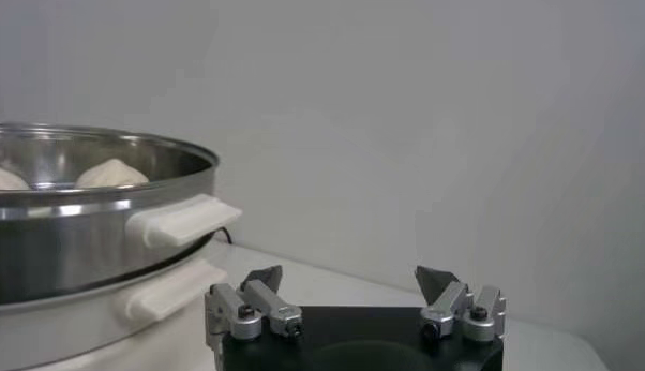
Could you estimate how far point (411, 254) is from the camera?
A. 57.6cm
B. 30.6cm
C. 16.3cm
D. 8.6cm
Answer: A
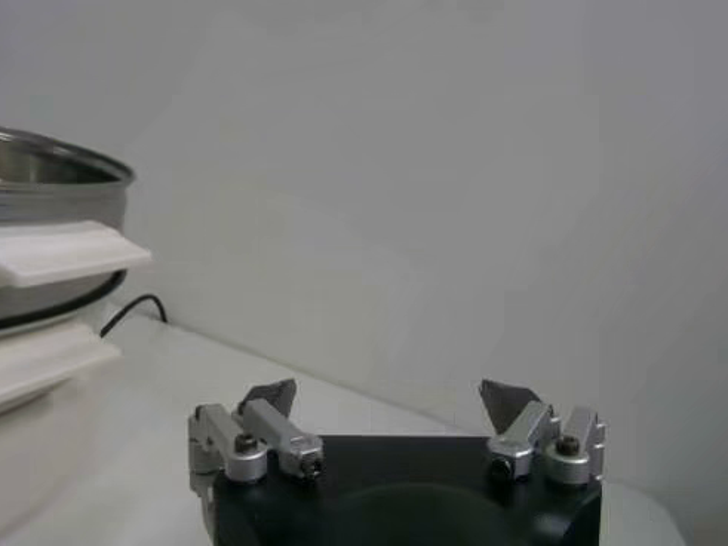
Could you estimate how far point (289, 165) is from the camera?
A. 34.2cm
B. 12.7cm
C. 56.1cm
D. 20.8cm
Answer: C
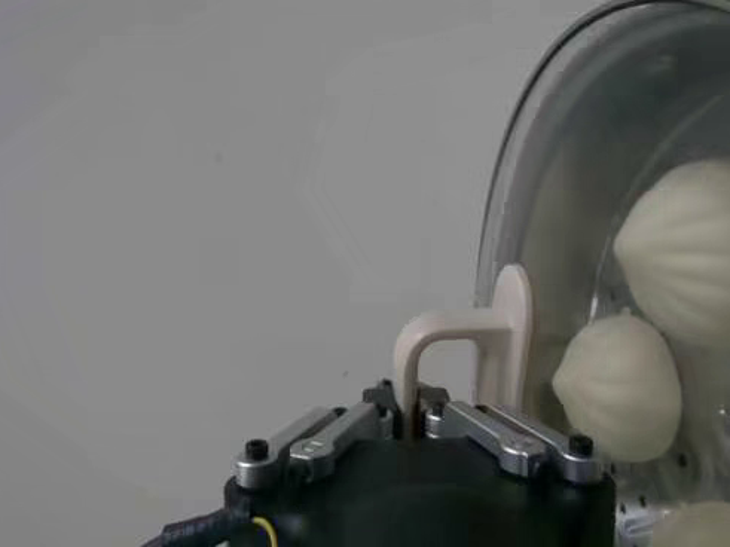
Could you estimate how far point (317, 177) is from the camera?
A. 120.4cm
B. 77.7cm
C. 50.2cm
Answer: C
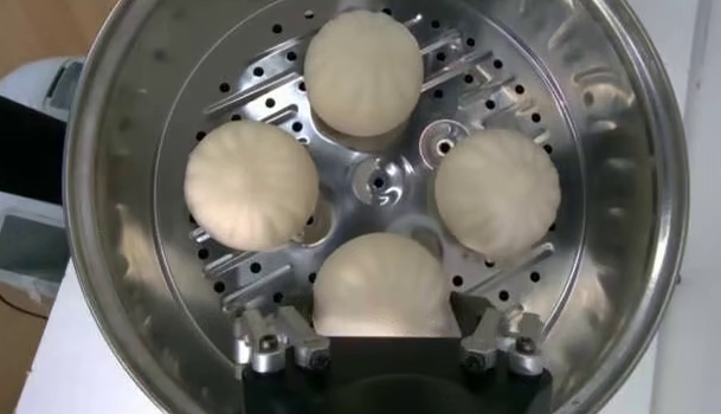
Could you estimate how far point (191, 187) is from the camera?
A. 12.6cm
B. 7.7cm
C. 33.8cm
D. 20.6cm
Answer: D
